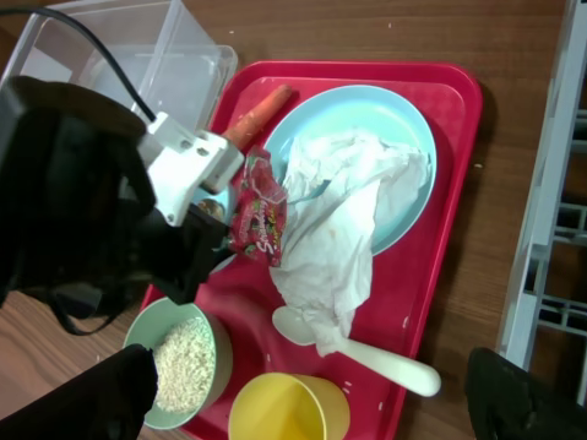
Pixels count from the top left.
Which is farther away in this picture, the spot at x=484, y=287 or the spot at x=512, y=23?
The spot at x=512, y=23.
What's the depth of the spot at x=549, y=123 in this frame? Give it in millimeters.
About 262 mm.
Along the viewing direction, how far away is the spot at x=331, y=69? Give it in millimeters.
About 432 mm.
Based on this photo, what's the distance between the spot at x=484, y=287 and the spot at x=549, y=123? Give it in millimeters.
About 133 mm.
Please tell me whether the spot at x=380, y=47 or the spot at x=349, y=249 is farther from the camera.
The spot at x=380, y=47.
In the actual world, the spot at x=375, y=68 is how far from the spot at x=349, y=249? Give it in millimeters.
About 199 mm.
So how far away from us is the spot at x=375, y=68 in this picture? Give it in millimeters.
About 403 mm.
